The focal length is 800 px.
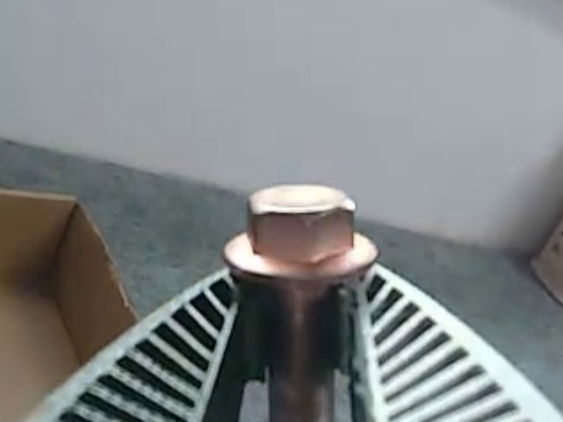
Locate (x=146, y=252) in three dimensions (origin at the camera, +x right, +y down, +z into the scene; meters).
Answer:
(-0.079, 0.024, 0.473)

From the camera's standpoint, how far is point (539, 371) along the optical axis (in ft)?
1.865

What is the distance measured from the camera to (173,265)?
0.475m

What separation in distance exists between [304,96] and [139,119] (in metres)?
0.113

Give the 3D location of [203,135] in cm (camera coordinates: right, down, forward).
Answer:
(-5.3, -5.1, 54.3)

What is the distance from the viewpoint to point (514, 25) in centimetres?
56.5

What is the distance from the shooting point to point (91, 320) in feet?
1.222

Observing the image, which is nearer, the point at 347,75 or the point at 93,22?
the point at 93,22

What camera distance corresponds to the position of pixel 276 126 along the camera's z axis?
0.557 meters

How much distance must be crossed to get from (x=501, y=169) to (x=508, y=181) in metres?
0.017

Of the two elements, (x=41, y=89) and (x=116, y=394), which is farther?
(x=41, y=89)

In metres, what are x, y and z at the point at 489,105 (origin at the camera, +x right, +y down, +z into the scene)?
(0.158, -0.080, 0.603)

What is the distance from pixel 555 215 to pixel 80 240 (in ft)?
1.504

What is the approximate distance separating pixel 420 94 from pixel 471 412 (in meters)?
0.504

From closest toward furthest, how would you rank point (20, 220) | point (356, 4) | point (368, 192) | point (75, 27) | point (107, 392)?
point (107, 392) < point (20, 220) < point (75, 27) < point (356, 4) < point (368, 192)

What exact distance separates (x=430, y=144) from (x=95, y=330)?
1.080 feet

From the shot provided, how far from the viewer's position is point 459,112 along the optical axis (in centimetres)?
59.9

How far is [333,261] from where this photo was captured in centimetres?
11.6

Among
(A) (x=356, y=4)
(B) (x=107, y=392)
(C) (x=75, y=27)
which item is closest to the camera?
(B) (x=107, y=392)

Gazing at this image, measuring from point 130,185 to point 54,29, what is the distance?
0.110 metres

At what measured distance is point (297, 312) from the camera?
115 millimetres

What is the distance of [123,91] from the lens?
1.660 ft

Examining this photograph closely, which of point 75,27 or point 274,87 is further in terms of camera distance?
point 274,87
